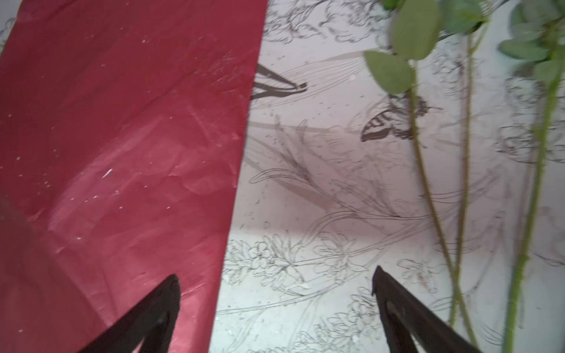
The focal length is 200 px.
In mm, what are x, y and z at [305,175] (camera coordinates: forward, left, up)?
(198, -28, -4)

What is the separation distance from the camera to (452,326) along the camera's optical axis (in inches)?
6.92

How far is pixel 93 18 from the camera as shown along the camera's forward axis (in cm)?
23.1

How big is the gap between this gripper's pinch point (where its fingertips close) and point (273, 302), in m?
0.10

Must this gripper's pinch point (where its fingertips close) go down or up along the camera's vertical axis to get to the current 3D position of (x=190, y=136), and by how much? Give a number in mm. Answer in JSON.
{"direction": "up", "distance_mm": 84}

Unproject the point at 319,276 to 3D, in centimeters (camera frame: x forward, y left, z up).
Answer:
(18.3, -3.9, -9.0)

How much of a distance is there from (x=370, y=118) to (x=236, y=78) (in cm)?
14.9

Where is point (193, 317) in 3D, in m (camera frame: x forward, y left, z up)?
(0.177, 0.074, -0.122)

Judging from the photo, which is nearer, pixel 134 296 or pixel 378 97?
pixel 134 296

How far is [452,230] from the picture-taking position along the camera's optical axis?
0.621ft

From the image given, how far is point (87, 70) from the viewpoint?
0.721ft

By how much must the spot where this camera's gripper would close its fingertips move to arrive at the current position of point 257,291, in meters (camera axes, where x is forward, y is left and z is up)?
(0.087, 0.017, -0.052)

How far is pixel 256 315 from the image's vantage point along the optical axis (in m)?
0.18

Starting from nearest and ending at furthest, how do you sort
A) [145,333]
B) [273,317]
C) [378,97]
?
1. [145,333]
2. [273,317]
3. [378,97]

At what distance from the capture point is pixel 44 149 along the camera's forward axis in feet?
0.66

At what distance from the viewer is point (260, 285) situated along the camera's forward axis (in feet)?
0.60

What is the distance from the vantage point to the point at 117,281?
18.3cm

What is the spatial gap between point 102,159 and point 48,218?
0.07m

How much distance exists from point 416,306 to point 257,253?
13.8 centimetres

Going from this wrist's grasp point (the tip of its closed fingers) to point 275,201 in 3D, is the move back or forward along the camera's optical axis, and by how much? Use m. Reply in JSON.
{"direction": "forward", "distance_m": 0.100}

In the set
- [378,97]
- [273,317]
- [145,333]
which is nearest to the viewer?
[145,333]

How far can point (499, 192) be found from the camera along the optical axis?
19.5 cm

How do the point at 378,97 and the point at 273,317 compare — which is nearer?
the point at 273,317

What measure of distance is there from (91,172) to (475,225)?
37.9 cm

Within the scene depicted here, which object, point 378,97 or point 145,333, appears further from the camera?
point 378,97

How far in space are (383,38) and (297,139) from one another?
150 mm

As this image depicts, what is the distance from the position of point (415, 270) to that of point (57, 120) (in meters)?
0.39
